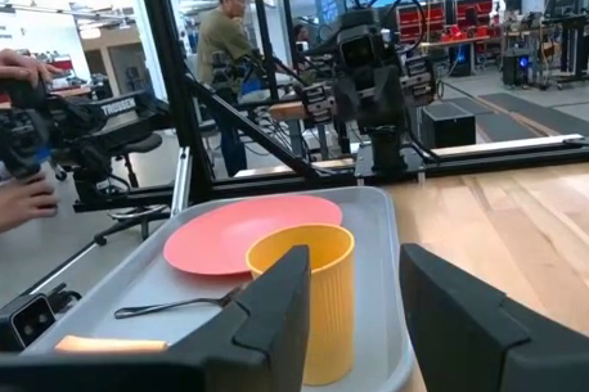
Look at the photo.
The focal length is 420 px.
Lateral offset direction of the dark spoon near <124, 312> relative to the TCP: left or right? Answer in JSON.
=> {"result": "left"}
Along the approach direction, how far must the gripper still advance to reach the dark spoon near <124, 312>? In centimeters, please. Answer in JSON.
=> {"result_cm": 27.2}
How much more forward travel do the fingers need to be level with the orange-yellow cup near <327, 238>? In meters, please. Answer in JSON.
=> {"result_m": 0.201}
